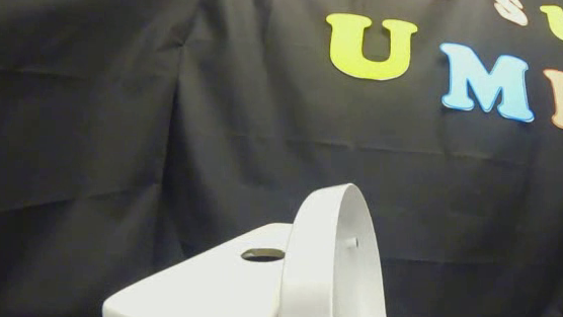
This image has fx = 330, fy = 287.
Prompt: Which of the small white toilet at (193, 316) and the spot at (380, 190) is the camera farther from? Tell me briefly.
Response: the spot at (380, 190)

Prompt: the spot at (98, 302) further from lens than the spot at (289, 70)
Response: nope

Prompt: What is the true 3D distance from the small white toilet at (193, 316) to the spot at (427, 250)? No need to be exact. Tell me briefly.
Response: Around 96 cm.

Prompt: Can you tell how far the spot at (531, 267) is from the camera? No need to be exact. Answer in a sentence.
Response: It's about 89 cm away.

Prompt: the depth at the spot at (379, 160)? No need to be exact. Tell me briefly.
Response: Roughly 101 cm from the viewpoint.

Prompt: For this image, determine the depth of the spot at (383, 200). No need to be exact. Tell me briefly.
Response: Roughly 100 cm from the viewpoint.

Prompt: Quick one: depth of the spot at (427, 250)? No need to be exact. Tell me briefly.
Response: Maybe 96 cm.

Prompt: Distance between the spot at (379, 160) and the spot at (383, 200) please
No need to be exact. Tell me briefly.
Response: About 15 cm apart.

